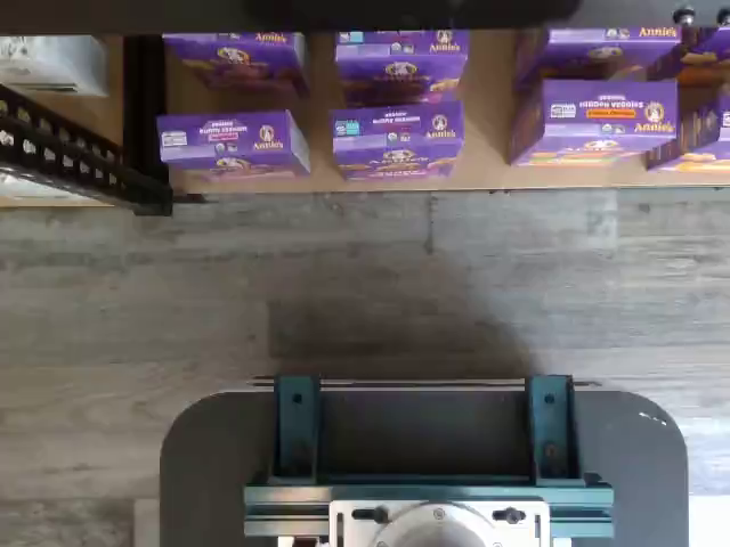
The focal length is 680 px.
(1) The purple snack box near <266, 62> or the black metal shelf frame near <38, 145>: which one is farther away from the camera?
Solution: purple snack box
